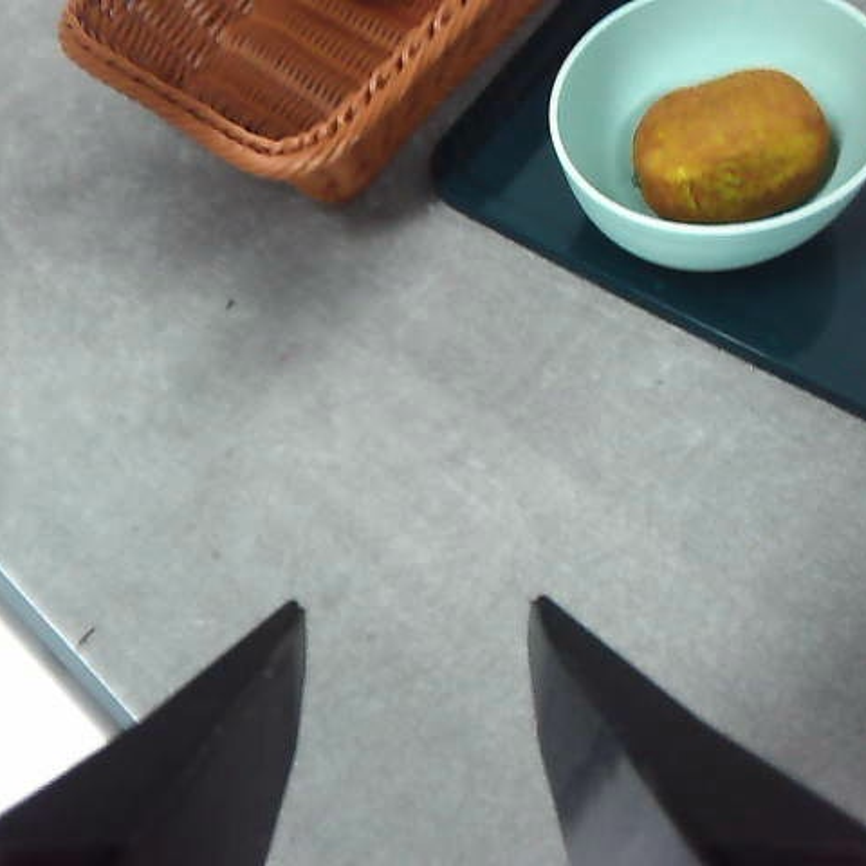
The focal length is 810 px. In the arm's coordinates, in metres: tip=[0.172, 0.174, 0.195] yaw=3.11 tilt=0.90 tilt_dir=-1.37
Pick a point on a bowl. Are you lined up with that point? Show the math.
Bowl: at (657, 46)
Where the gripper would land if it went straight down: (556, 762)
Error right in the image ≈ 0.067 m
Error up in the image ≈ 0.267 m
Image right, in the arm's axes = (cos(yaw), sin(yaw)) = (cos(3.11), sin(3.11)) = (-1.000, 0.032)
Image up, in the arm's axes = (-sin(yaw), cos(yaw)) = (-0.032, -1.000)
Move = error right × image right + error up × image up = 0.067 × (-1.000, 0.032) + 0.267 × (-0.032, -1.000) = (-0.076, -0.265) m
Goal = tip + move = (0.172, 0.174) + (-0.076, -0.265) = (0.096, -0.091) m
Length of the move = √((-0.076)² + (-0.265)²) = 0.276 m
Lined up (within 0.02 m)? 0.276 ≥ 0.02, so no
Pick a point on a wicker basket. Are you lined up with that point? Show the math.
Wicker basket: at (304, 91)
Where the gripper would land if it went straight down: (556, 762)
Error right in the image ≈ -0.101 m
Error up in the image ≈ 0.320 m
Image right, in the arm's axes = (cos(yaw), sin(yaw)) = (cos(3.11), sin(3.11)) = (-1.000, 0.032)
Image up, in the arm's axes = (-sin(yaw), cos(yaw)) = (-0.032, -1.000)
Move = error right × image right + error up × image up = -0.101 × (-1.000, 0.032) + 0.320 × (-0.032, -1.000) = (0.091, -0.323) m
Goal = tip + move = (0.172, 0.174) + (0.091, -0.323) = (0.263, -0.149) m
Length of the move = √(0.091² + (-0.323)²) = 0.336 m
Lined up (within 0.02 m)? 0.336 ≥ 0.02, so no
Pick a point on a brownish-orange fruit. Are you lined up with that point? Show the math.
Brownish-orange fruit: at (733, 148)
Where the gripper would land if it went straight down: (556, 762)
Error right in the image ≈ 0.086 m
Error up in the image ≈ 0.203 m
Image right, in the arm's axes = (cos(yaw), sin(yaw)) = (cos(3.11), sin(3.11)) = (-1.000, 0.032)
Image up, in the arm's axes = (-sin(yaw), cos(yaw)) = (-0.032, -1.000)
Move = error right × image right + error up × image up = 0.086 × (-1.000, 0.032) + 0.203 × (-0.032, -1.000) = (-0.092, -0.200) m
Goal = tip + move = (0.172, 0.174) + (-0.092, -0.200) = (0.080, -0.026) m
Length of the move = √((-0.092)² + (-0.200)²) = 0.220 m
Lined up (within 0.02 m)? 0.220 ≥ 0.02, so no
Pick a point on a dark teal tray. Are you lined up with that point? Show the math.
Dark teal tray: at (861, 316)
Where the gripper would land if it went straight down: (556, 762)
Error right in the image ≈ 0.126 m
Error up in the image ≈ 0.154 m
Image right, in the arm's axes = (cos(yaw), sin(yaw)) = (cos(3.11), sin(3.11)) = (-1.000, 0.032)
Image up, in the arm's axes = (-sin(yaw), cos(yaw)) = (-0.032, -1.000)
Move = error right × image right + error up × image up = 0.126 × (-1.000, 0.032) + 0.154 × (-0.032, -1.000) = (-0.131, -0.150) m
Goal = tip + move = (0.172, 0.174) + (-0.131, -0.150) = (0.041, 0.024) m
Length of the move = √((-0.131)² + (-0.150)²) = 0.199 m
Lined up (within 0.02 m)? 0.199 ≥ 0.02, so no
